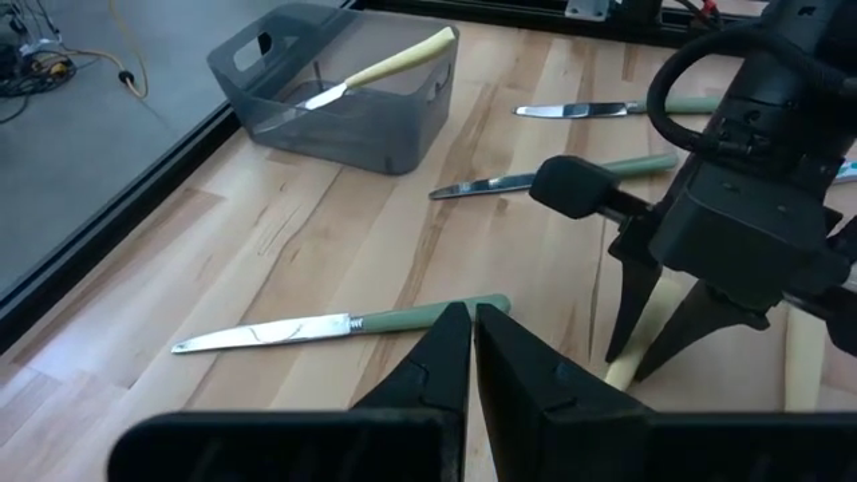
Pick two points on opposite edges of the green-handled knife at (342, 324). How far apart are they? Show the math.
Physical size: about 21.9 cm
Endpoints: (175, 345), (509, 305)
Size in the image = sqrt((509 - 175)^2 + (345 - 305)^2) = 336 px
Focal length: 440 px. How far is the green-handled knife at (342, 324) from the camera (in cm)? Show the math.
Depth = focal length * physical size / size in the image = 440 * 21.9 / 336 = 28.7 cm
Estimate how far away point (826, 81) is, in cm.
16.7
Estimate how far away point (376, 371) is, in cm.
26.7
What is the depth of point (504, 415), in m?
0.08
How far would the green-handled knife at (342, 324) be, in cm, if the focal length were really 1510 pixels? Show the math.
Depth = focal length * physical size / size in the image = 1510 * 21.9 / 336 = 98.4 cm
